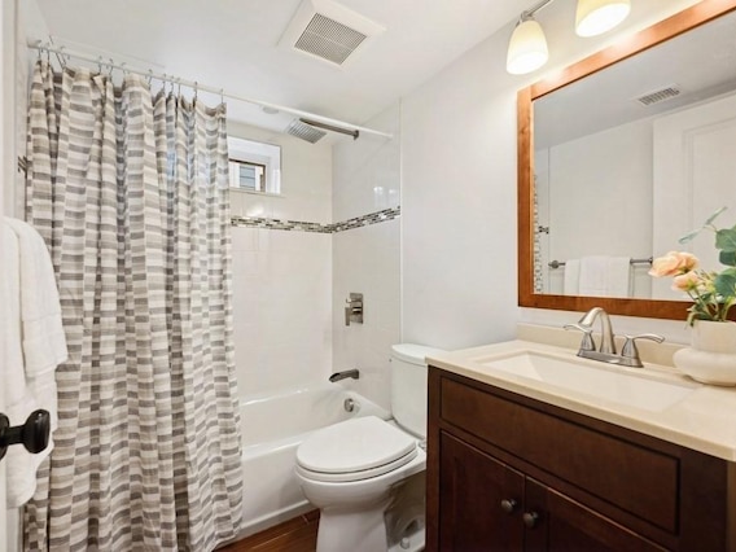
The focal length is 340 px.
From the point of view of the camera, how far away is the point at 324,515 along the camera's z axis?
1387 millimetres

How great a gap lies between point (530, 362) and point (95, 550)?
5.90 ft

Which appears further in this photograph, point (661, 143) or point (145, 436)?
point (145, 436)

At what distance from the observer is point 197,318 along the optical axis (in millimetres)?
1489

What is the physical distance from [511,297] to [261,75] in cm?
164

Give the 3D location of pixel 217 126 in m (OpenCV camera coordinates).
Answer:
(-0.71, -0.70, 1.59)

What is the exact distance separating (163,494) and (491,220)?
5.78 feet

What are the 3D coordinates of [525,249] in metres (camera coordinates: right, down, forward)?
(0.61, -0.10, 1.35)

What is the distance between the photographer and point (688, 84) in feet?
3.25

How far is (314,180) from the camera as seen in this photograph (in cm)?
260

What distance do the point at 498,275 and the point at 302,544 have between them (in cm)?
152

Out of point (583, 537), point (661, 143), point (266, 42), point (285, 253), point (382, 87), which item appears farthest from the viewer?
point (285, 253)

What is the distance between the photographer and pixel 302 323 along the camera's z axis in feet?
8.39

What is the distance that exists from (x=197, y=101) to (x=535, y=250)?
1.59 m

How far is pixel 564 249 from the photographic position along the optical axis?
4.15 ft

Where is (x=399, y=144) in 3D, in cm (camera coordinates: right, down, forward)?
(18, -77, 201)

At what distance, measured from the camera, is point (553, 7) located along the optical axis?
1273mm

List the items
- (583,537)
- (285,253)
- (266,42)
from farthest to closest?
1. (285,253)
2. (266,42)
3. (583,537)

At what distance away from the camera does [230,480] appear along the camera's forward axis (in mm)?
1548

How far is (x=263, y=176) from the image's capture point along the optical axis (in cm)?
247

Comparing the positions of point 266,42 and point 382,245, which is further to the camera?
point 382,245

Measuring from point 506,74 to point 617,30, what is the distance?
40cm

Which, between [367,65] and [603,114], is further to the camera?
[367,65]
